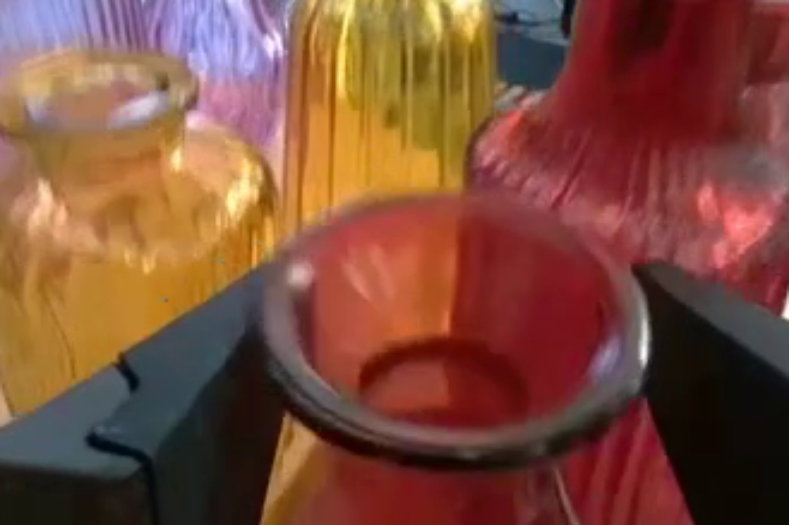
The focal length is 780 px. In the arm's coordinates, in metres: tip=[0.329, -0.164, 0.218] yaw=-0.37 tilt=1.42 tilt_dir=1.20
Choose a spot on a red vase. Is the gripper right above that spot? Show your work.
Red vase: pixel (449, 387)
Going straight down, the gripper lands at: (471, 293)
Error right in the image ≈ -0.005 m
Error up in the image ≈ -0.016 m
Image right, in the arm's axes = (cos(yaw), sin(yaw)) = (cos(-0.37), sin(-0.37)) = (0.932, -0.362)
Image up, in the arm's axes = (-sin(yaw), cos(yaw)) = (0.362, 0.932)
Move = error right · image right + error up · image up = -0.005 · (0.932, -0.362) + (-0.016) · (0.362, 0.932) = (-0.010, -0.013) m
Goal = tip + move = (0.329, -0.164) + (-0.010, -0.013) = (0.319, -0.177) m
Distance to move = √((-0.010)² + (-0.013)²) = 0.016 m
Lined up (within 0.02 m)? 0.016 < 0.02, so yes
